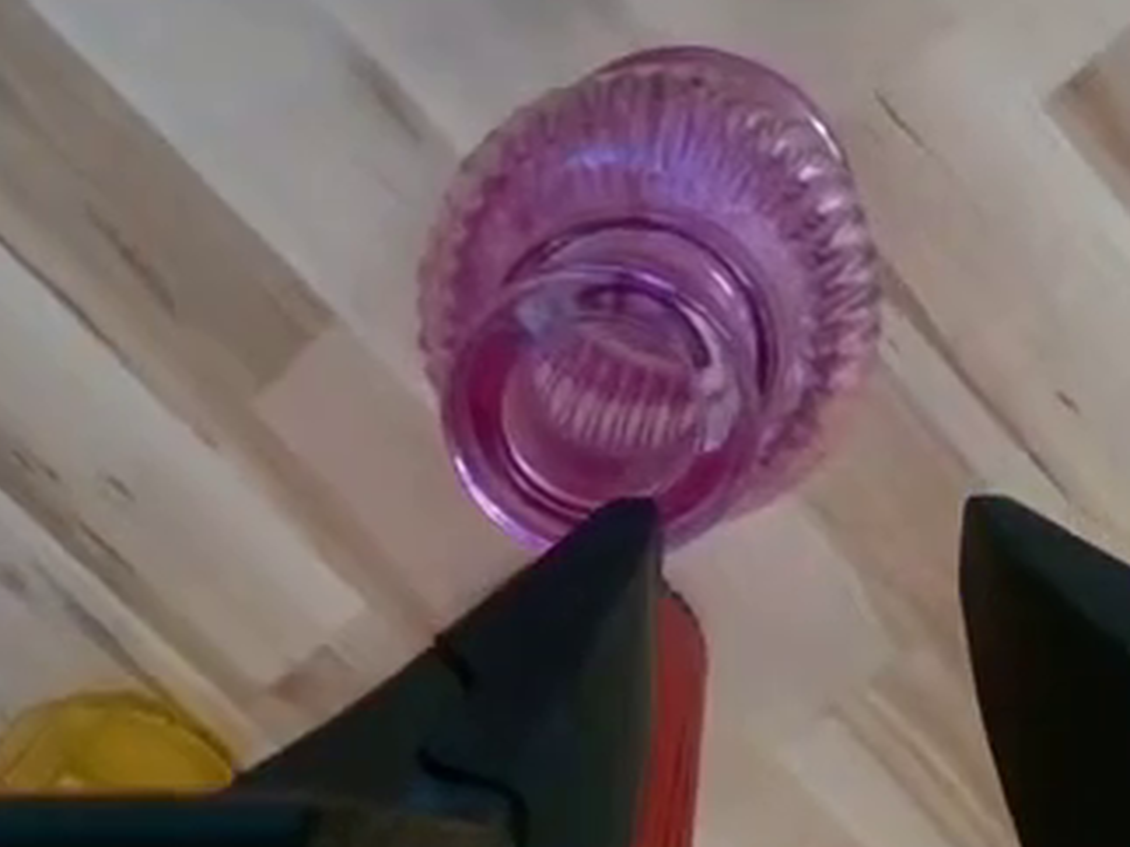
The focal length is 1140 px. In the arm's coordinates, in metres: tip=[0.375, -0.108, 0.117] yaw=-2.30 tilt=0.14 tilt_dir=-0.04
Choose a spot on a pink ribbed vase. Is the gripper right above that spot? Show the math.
Pink ribbed vase: pixel (652, 299)
Where the gripper would land: (814, 466)
Gap right in the picture ≈ -0.019 m
Gap up in the picture ≈ 0.019 m
Picture right, in the arm's axes = (cos(yaw), sin(yaw)) = (cos(-2.30), sin(-2.30)) = (-0.666, -0.746)
Picture up, in the arm's axes = (-sin(yaw), cos(yaw)) = (0.746, -0.666)
Move = gap right × picture right + gap up × picture up = -0.019 × (-0.666, -0.746) + 0.019 × (0.746, -0.666) = (0.027, 0.002) m
New position = tip + move = (0.375, -0.108) + (0.027, 0.002) = (0.402, -0.106) m
Length of the move = √(0.027² + 0.002²) = 0.027 m
Lined up (within 0.02 m)? 0.027 ≥ 0.02, so no
